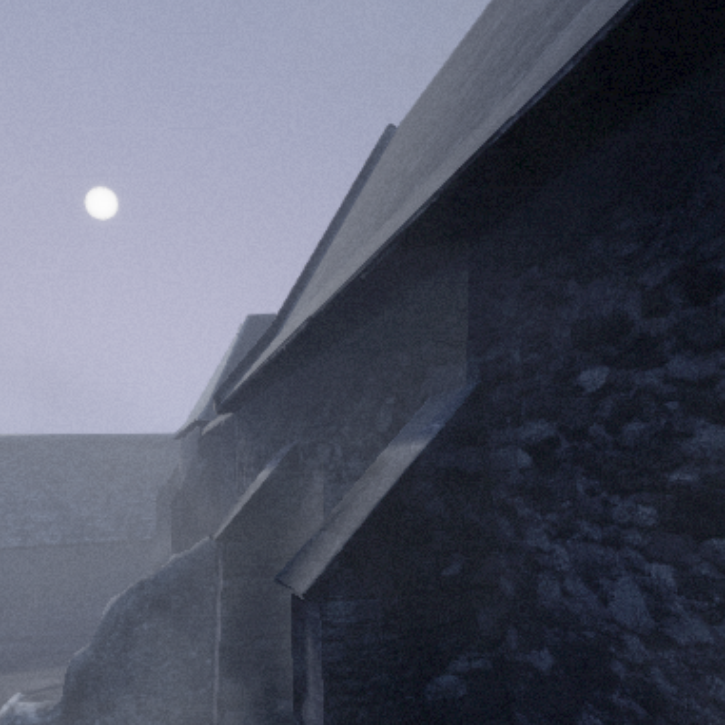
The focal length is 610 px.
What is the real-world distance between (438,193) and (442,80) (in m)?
8.35

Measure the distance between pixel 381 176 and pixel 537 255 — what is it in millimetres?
8222

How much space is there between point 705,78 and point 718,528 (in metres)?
1.69

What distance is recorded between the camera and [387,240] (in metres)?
3.97

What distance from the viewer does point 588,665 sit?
2.95 meters

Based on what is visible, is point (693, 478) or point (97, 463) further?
point (97, 463)

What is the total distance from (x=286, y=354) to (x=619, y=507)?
4.62 meters

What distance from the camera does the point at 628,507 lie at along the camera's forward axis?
276cm

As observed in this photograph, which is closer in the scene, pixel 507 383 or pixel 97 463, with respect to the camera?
pixel 507 383

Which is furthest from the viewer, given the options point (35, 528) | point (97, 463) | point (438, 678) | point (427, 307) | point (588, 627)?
point (97, 463)

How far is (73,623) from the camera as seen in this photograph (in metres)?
24.5

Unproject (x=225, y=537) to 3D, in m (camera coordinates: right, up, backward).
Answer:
(-1.68, -2.12, -7.18)

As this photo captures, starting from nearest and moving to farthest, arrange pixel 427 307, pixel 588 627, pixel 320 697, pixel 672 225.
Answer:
pixel 672 225
pixel 588 627
pixel 320 697
pixel 427 307

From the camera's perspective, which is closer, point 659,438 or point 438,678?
point 659,438

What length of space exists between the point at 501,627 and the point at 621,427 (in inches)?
59.0

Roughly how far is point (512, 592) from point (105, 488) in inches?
1365

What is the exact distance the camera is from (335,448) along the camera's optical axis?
634 cm

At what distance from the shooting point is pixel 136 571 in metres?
31.0

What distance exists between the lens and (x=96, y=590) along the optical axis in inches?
1183

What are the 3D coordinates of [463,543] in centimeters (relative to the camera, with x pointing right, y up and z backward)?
(56, -105, -358)

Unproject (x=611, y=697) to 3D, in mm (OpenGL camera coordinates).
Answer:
(1090, -1492, -2812)

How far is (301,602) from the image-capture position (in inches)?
140

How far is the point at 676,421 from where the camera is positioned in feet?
8.38
